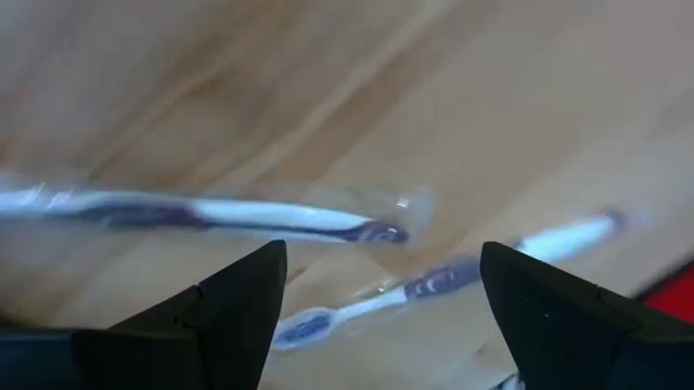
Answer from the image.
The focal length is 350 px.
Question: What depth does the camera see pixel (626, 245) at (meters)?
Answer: 0.215 m.

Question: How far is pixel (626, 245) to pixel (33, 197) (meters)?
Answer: 0.290 m.

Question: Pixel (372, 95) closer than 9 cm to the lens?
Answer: No.

